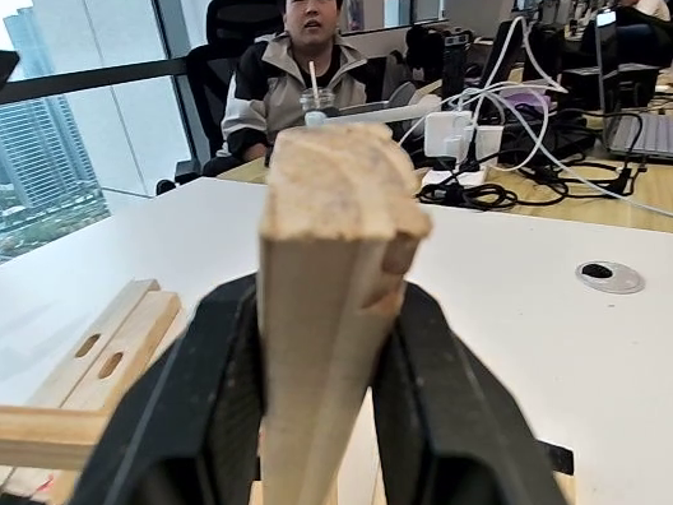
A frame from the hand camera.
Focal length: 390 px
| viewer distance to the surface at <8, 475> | 240 millimetres. |
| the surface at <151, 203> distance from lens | 632 millimetres. |
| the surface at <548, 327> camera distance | 322 millimetres. |
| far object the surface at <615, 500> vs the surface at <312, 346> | The surface at <615, 500>. |
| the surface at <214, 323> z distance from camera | 68 millimetres. |
